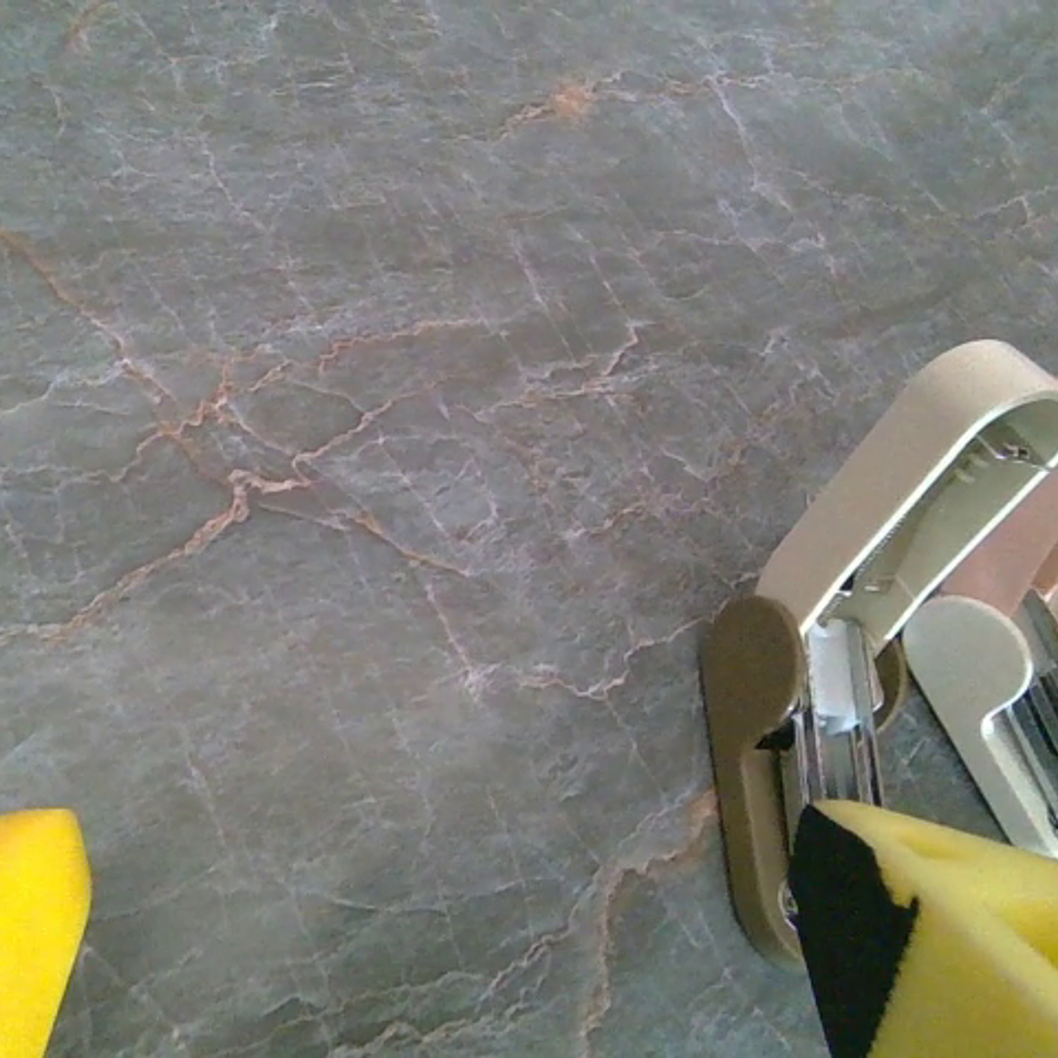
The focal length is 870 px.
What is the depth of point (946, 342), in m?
0.257
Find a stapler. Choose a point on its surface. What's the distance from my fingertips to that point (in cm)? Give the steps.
Where the fingertips would meet: at (436, 851), depth ≈ 9.4 cm
Stapler: at (801, 660), depth ≈ 15.3 cm
Forward = object depth - fingertip depth = 15.3 - 9.4 = 5.9 cm
Right of the fingertips ≈ 6.5 cm
Down from the fingertips ≈ -1.2 cm
Distance = sqrt(forward^2 + right^2 + down^2) = sqrt(5.9^2 + 6.5^2 + (-1.2)^2) = 8.9 cm
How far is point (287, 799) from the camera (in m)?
0.135
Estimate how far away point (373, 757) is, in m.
0.143
